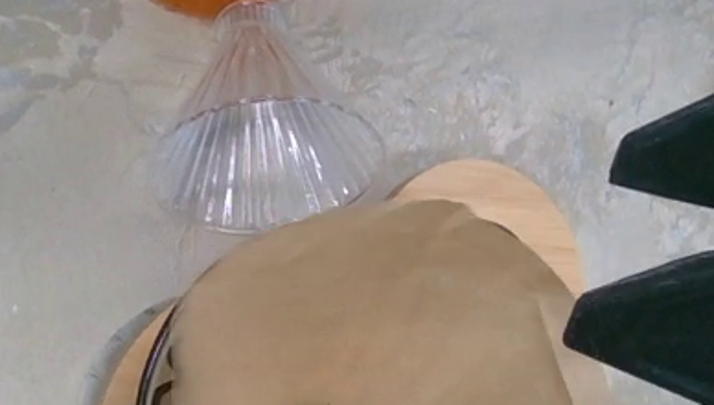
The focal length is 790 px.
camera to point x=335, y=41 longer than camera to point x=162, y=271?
Yes

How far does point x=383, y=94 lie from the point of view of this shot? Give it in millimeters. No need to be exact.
404 mm

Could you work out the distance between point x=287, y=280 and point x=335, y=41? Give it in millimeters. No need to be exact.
249 mm

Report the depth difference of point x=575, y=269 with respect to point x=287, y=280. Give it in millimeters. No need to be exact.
242 mm

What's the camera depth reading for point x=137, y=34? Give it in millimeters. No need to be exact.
350 mm

